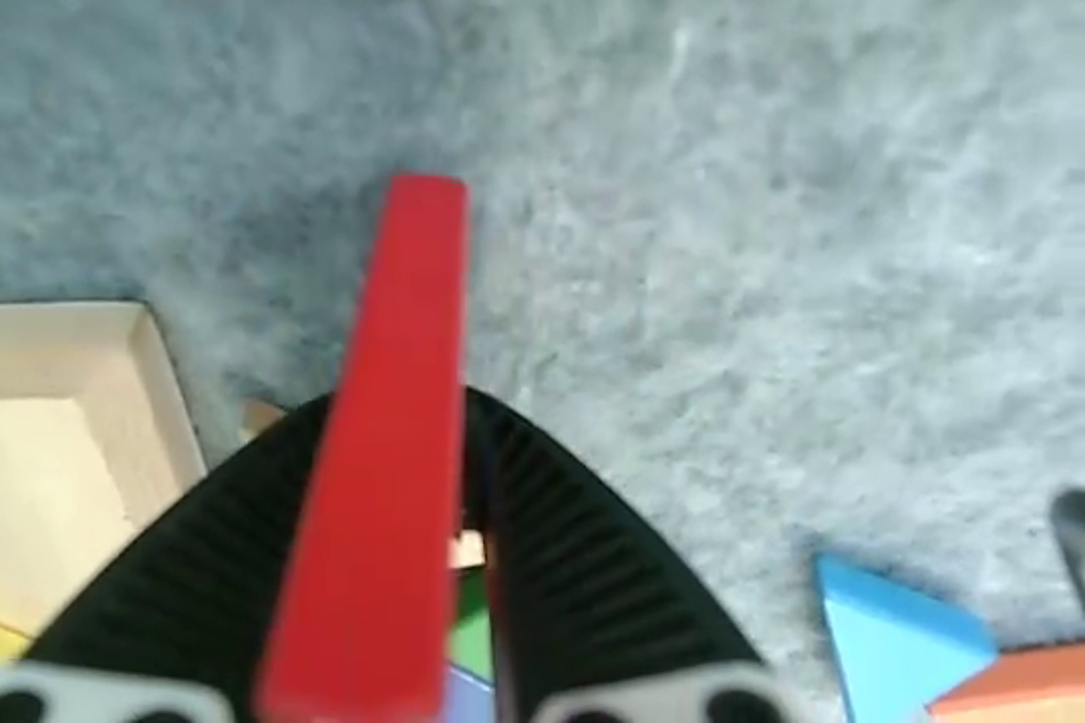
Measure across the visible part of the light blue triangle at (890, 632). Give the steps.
Physical span ≈ 2.4 cm
Edge pixels: (833, 647), (971, 613)
Span in pixels = √((971 - 833)² + (647 - 613)²) = 142 px
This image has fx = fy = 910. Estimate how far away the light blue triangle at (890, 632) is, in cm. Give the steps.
Depth = focal length · physical span / span in pixels = 910 · 2.4 / 142 = 15.4 cm
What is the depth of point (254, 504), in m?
0.10
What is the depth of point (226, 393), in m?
0.13
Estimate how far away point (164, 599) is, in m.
0.08
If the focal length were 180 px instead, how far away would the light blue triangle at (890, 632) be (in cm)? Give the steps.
Depth = focal length · physical span / span in pixels = 180 · 2.4 / 142 = 3.0 cm
